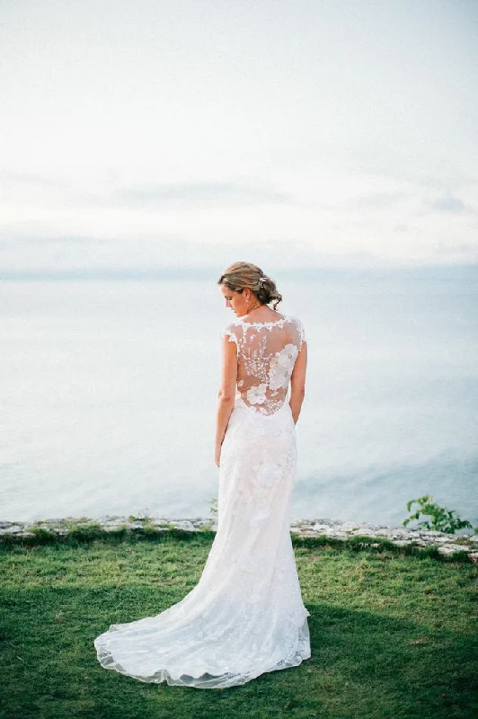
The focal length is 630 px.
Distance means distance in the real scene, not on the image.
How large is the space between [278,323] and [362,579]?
10.1 ft

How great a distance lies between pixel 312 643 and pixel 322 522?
3.57m

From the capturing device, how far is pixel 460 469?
17953 mm

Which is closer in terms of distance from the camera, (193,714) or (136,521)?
(193,714)

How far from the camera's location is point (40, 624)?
18.0 ft

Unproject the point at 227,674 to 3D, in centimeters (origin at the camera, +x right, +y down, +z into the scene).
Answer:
(-8, 231, 464)

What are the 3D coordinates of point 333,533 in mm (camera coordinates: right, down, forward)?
(1167, 2141, 7789)

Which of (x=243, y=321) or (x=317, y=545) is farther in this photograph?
(x=317, y=545)

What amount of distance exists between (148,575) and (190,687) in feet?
7.35

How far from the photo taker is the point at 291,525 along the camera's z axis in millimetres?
8312

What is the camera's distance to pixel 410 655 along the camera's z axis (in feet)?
16.3

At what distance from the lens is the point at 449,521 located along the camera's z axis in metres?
8.77

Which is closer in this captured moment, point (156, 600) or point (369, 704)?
point (369, 704)

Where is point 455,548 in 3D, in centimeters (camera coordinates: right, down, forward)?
(243, 212, 711)

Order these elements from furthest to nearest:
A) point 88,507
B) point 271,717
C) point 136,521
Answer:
point 88,507
point 136,521
point 271,717

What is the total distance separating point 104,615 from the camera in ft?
18.6

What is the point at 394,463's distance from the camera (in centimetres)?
1897

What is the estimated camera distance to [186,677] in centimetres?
458

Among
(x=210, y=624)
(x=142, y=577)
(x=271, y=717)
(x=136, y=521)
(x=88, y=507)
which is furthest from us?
(x=88, y=507)

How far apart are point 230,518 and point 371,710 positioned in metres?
1.75

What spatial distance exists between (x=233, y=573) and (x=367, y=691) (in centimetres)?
134

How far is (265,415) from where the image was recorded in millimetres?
5270

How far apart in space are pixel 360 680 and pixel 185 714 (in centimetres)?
132
